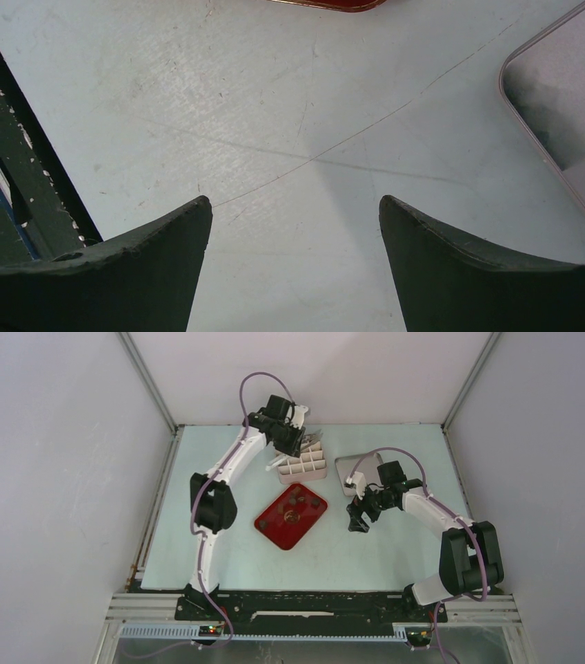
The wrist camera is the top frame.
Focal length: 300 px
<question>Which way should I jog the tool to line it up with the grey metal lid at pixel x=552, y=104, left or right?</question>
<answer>right</answer>
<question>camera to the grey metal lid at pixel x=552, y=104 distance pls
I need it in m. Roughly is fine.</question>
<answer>0.18</answer>
